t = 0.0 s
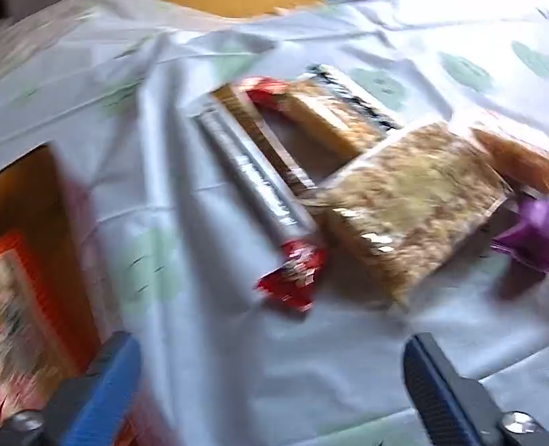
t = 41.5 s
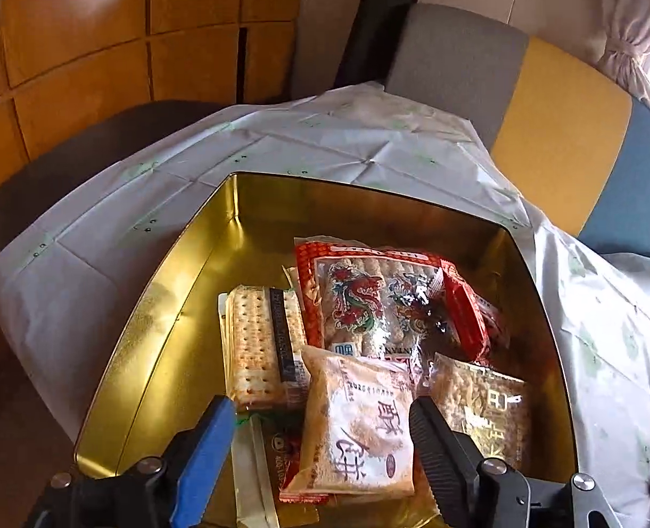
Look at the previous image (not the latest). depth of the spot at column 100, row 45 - 46.3 cm
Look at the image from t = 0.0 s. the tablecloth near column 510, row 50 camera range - 34.6 cm
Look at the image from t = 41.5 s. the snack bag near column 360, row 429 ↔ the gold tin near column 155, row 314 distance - 14.7 cm
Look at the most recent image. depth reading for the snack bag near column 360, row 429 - 14.4 cm
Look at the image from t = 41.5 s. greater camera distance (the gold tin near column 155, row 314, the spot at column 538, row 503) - the gold tin near column 155, row 314
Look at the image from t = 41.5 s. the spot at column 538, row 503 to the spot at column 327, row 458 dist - 9.6 cm
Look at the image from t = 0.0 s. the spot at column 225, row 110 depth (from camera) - 29.9 cm
